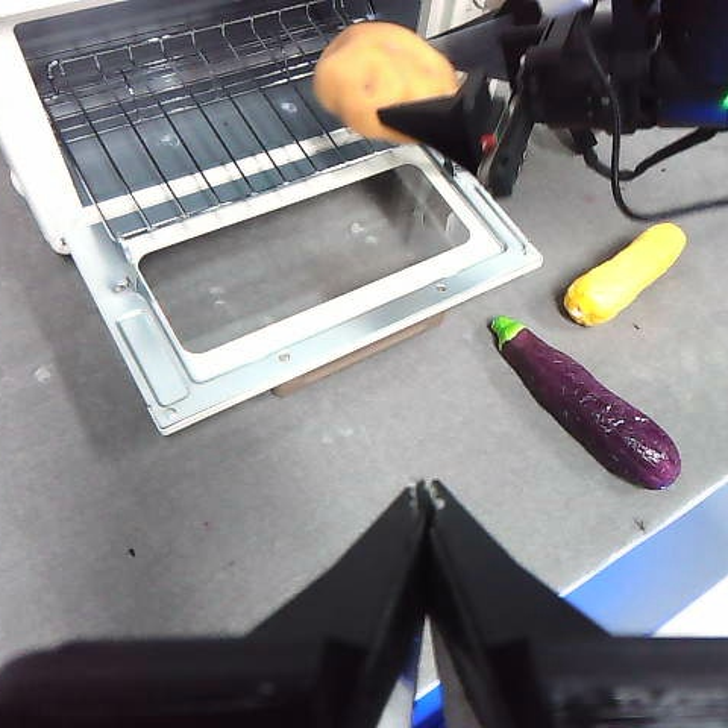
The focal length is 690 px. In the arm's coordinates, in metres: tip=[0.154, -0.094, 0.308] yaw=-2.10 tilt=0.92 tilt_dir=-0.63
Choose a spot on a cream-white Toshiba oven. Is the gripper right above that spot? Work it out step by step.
Cream-white Toshiba oven: pixel (251, 243)
Where the gripper would land: (356, 711)
Offset right in the image ≈ -0.097 m
Offset up in the image ≈ 0.318 m
Image right, in the arm's axes = (cos(yaw), sin(yaw)) = (cos(-2.10), sin(-2.10)) = (-0.505, -0.863)
Image up, in the arm's axes = (-sin(yaw), cos(yaw)) = (0.863, -0.505)
Move = offset right · image right + offset up · image up = -0.097 · (-0.505, -0.863) + 0.318 · (0.863, -0.505) = (0.323, -0.077) m
Target = tip + move = (0.154, -0.094) + (0.323, -0.077) = (0.477, -0.171) m
Length of the move = √(0.323² + (-0.077)²) = 0.332 m
Lined up (within 0.02 m)? 0.332 ≥ 0.02, so no
